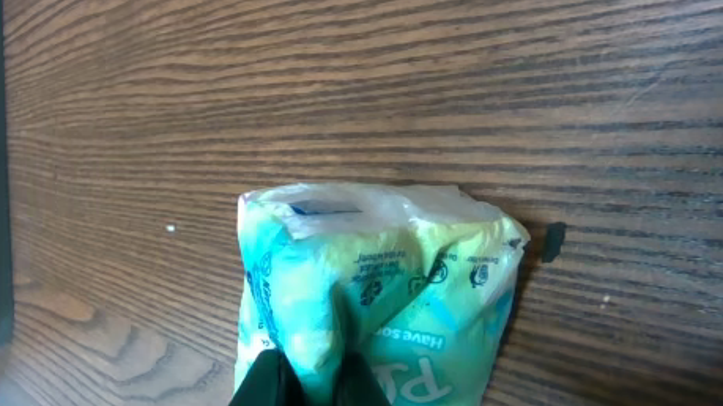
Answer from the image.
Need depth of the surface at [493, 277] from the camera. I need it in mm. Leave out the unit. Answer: 104
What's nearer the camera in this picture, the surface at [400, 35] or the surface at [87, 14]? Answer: surface at [400, 35]
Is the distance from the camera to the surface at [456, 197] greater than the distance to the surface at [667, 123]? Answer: yes
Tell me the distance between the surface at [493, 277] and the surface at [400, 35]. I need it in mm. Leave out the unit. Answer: 60
